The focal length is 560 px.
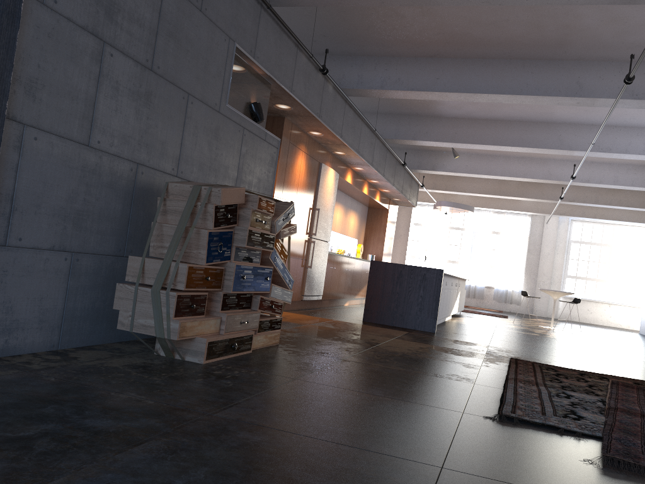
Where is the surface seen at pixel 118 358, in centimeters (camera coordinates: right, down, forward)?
(-146, 67, 359)

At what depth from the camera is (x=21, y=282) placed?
129 inches

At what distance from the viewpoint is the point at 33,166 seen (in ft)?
10.7

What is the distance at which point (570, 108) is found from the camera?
31.0ft

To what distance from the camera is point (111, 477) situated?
179cm

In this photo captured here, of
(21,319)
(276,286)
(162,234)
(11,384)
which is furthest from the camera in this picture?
(276,286)

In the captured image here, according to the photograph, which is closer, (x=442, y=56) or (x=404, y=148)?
(x=442, y=56)

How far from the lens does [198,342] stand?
3791 millimetres

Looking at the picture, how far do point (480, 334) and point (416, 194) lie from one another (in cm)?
664

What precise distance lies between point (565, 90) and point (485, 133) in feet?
10.3

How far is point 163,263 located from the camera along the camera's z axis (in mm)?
3719

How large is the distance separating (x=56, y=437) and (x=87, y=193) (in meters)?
2.02

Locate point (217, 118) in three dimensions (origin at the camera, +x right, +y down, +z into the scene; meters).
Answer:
(-1.17, -1.23, 5.08)

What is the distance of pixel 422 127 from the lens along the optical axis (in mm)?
10997

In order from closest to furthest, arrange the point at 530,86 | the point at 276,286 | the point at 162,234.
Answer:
the point at 162,234 < the point at 276,286 < the point at 530,86

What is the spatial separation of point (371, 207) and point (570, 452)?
38.8 ft

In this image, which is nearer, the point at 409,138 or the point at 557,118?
the point at 557,118

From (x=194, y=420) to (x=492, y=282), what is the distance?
65.9 feet

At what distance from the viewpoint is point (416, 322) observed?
27.7 feet

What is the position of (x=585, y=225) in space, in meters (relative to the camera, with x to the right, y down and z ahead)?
(8.97, -1.08, 20.91)

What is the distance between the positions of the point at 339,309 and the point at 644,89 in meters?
6.02

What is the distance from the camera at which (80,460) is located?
189 cm

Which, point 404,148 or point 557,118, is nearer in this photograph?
point 557,118
